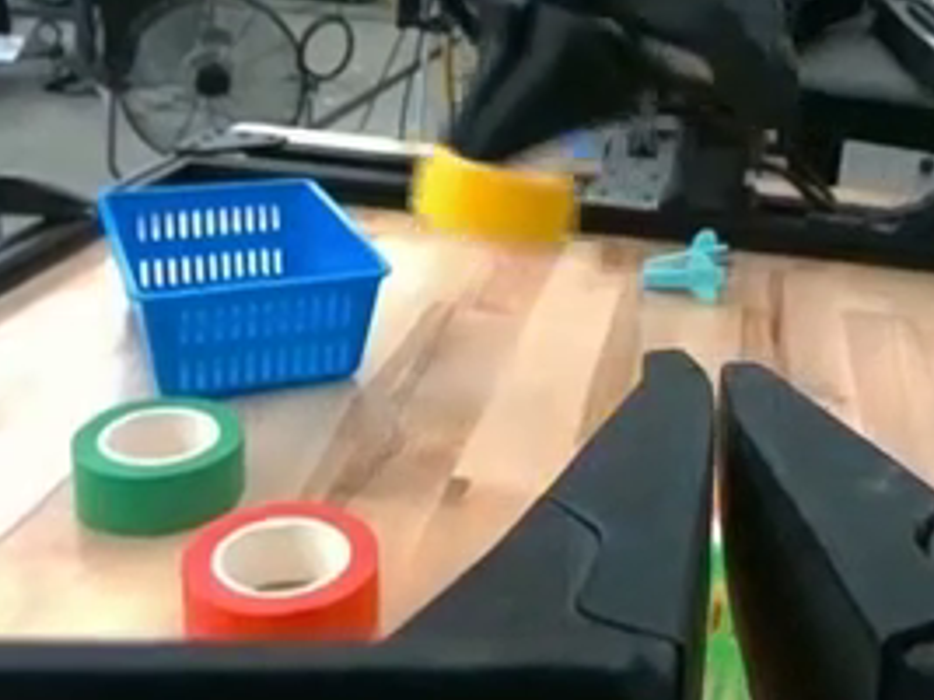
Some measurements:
Suppose the image is mirrored so that its top and bottom trade places. Is the orange-red tape roll seen at (278, 565) then on the right or left side?
left
Does dragging the blue basket seen at (257, 306) rightward take it away from the middle of the image?
no
